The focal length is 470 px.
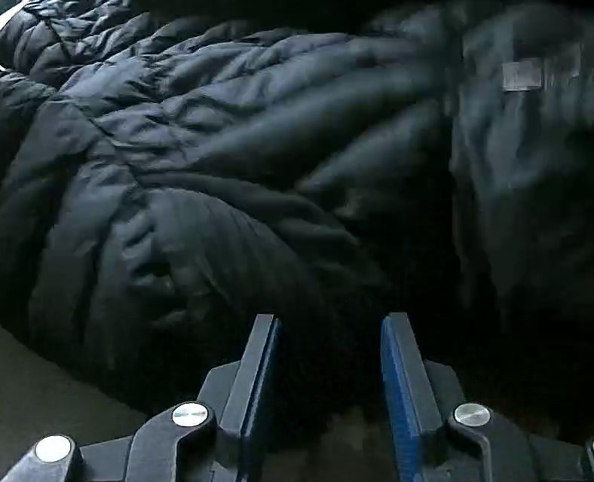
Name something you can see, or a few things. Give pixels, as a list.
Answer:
- large black puffer jacket (257, 135)

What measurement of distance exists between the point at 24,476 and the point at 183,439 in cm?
2.8

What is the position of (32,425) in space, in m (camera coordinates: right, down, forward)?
(-0.150, 0.106, 0.217)

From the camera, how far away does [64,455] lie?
6.4 centimetres

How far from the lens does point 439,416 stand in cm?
7.4

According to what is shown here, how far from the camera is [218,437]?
75mm

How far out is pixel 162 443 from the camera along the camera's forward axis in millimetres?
70

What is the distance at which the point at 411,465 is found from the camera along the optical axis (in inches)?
2.73

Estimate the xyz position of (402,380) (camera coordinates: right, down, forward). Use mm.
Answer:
(20, 27, 85)

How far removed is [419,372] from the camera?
86 millimetres

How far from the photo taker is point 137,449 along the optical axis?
6.8 cm

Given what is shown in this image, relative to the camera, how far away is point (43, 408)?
0.22m
